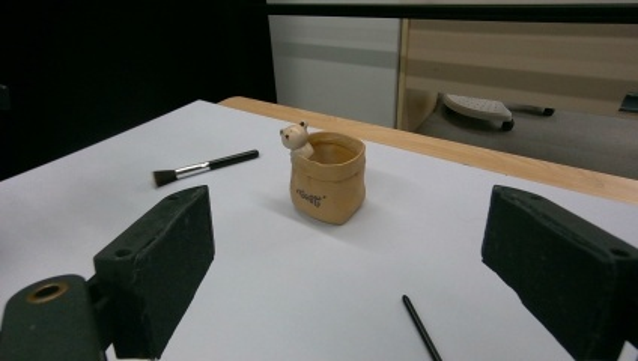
need width of the cup -> About 7.7 cm.
Need depth of the thin black brush from the camera. -> About 24.8 cm.
How far is the thin black brush seen at (422,325) from the cup seen at (328,179)? -> About 14.8 cm.
